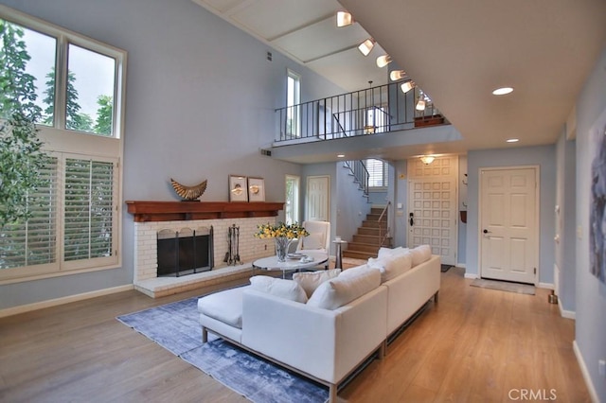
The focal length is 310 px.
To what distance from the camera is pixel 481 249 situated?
551cm

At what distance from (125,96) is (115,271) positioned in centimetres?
262

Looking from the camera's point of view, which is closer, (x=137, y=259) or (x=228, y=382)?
(x=228, y=382)

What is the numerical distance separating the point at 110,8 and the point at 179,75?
126 cm

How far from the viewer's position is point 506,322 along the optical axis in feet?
11.8

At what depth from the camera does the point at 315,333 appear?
208cm

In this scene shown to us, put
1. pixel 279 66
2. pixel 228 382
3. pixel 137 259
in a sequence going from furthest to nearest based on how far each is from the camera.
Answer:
1. pixel 279 66
2. pixel 137 259
3. pixel 228 382

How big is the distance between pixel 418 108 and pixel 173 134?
4141 millimetres

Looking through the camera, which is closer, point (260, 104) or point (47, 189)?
point (47, 189)

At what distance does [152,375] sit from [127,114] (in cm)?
379

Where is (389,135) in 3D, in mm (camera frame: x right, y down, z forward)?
(1523, -1157, 5391)

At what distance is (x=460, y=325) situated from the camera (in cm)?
346

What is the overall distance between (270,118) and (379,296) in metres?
5.61

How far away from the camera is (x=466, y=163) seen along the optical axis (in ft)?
20.8

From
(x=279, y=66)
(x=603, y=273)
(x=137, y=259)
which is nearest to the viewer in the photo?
(x=603, y=273)

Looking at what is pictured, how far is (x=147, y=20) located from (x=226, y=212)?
342 cm

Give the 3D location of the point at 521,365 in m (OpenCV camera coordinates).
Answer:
(1.87, 1.40, 2.62)

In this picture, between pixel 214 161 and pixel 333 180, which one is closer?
pixel 214 161

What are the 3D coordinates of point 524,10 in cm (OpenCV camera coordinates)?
(113, -98, 157)

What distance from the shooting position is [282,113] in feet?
25.0

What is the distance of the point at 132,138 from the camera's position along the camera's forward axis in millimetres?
4695

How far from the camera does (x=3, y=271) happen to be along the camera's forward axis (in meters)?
3.56

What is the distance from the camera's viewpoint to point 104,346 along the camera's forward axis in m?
2.89
